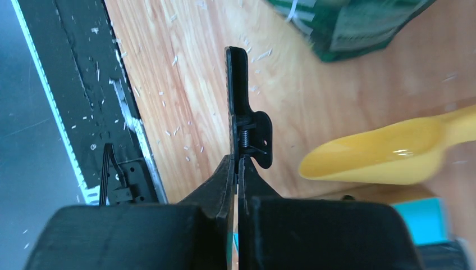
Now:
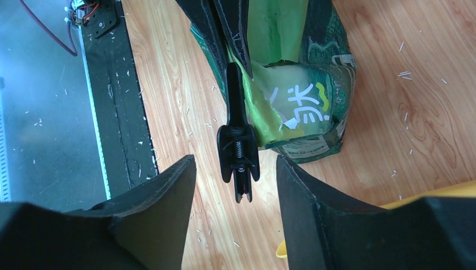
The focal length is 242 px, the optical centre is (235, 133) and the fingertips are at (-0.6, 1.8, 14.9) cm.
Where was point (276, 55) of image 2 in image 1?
out of view
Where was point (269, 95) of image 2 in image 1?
out of view
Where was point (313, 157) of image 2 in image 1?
[356, 51]
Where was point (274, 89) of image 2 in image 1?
out of view
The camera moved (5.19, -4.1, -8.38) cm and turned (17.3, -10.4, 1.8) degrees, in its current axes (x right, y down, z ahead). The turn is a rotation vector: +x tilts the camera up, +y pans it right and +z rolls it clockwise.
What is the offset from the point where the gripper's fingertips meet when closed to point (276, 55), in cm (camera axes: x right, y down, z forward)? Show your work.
Match in image 1: out of view, so can't triangulate
Depth by eye: about 18.3 cm
Right of the camera = (x - centre x) * depth / focal length = (276 - 235) * 18.3 / 242 = 3.1 cm
Down from the camera = (y - centre y) * depth / focal length = (55 - 133) * 18.3 / 242 = -5.9 cm
From the fingertips = (right, down, depth) - fingertips = (3.1, -5.9, 18.3) - (-0.6, 1.8, 14.9) = (3.7, -7.7, 3.4) cm
Between the fingers? no
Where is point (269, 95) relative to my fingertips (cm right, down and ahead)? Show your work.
Match in image 1: out of view, so can't triangulate
Depth by eye: about 17.6 cm
Right of the camera = (x - centre x) * depth / focal length = (269 - 235) * 17.6 / 242 = 2.5 cm
Down from the camera = (y - centre y) * depth / focal length = (95 - 133) * 17.6 / 242 = -2.8 cm
From the fingertips = (right, down, depth) - fingertips = (2.5, -2.8, 17.6) - (-0.6, 1.8, 14.9) = (3.1, -4.6, 2.7) cm
Between the fingers? no
